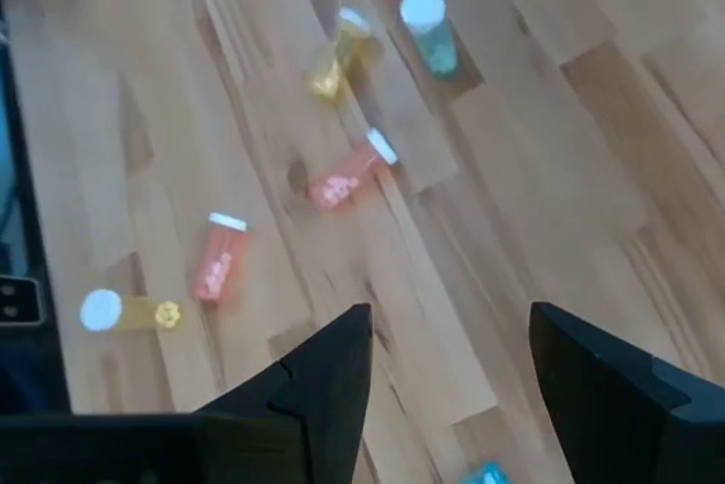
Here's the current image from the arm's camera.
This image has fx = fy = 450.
The way the white cap at (100, 307) must go, vertically in the frame, to land at the yellow bottle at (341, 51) is up.
To line up with the gripper, the white cap at (100, 307) must be moved to the right in this image.
In this picture, the yellow bottle is positioned, with respect to the white cap at (100, 307), to the right.
